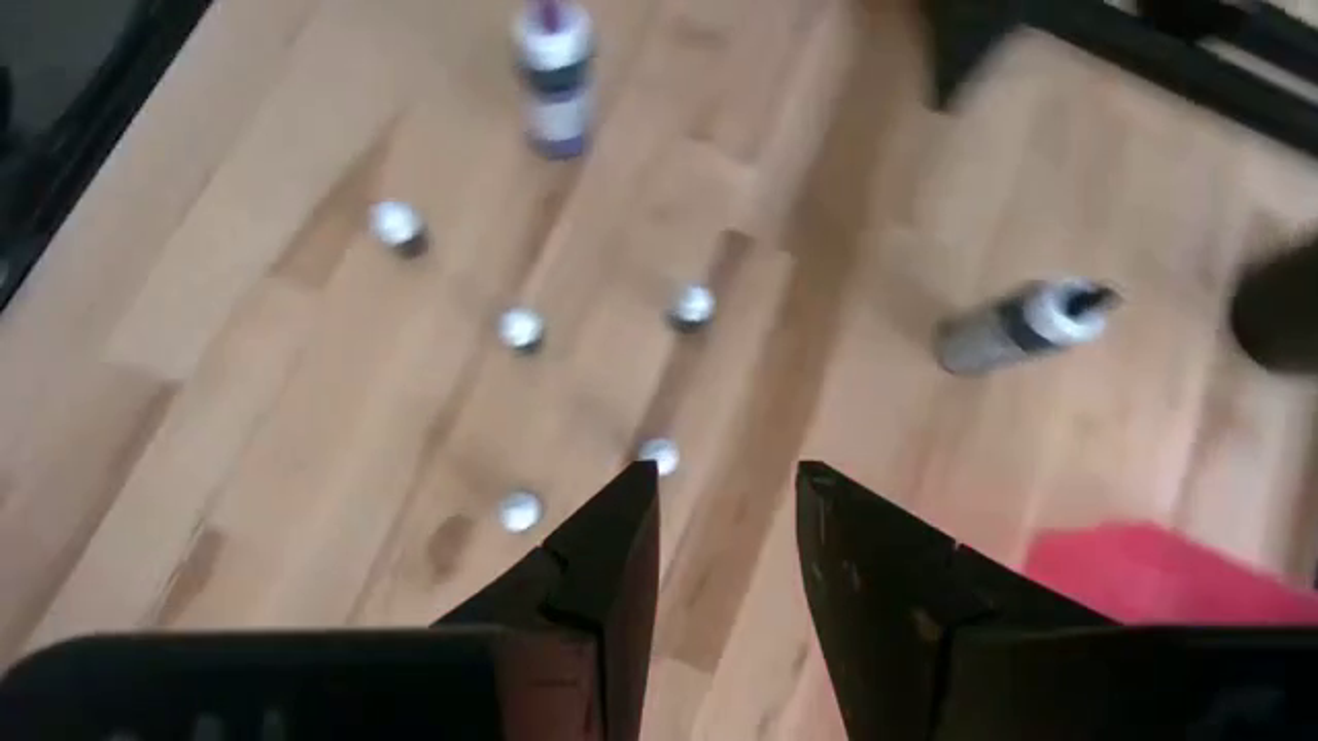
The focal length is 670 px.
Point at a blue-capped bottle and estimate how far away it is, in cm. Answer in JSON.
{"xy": [542, 64], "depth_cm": 30.2}
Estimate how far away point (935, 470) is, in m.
0.377
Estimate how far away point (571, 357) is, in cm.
36.3
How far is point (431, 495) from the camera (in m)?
0.343
